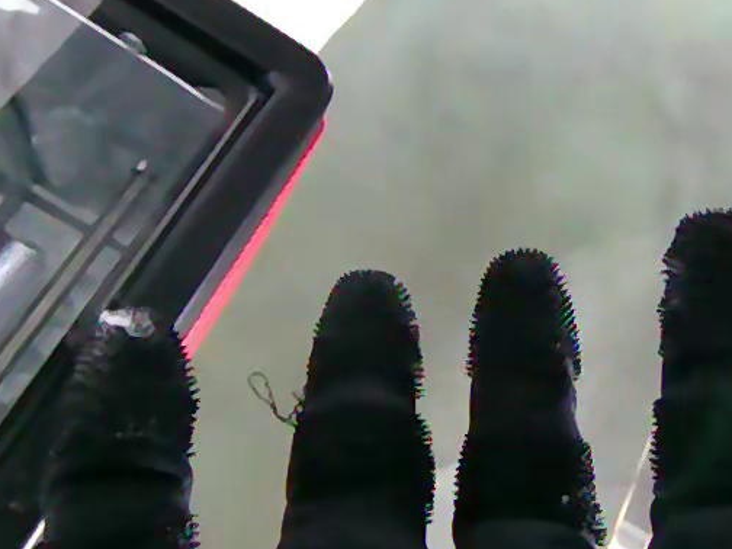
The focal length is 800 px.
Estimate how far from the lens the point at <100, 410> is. 107 mm
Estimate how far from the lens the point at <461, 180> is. 718 mm
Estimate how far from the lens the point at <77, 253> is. 184 mm
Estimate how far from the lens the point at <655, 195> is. 746 mm
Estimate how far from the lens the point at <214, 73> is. 192 mm
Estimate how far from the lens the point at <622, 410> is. 678 mm
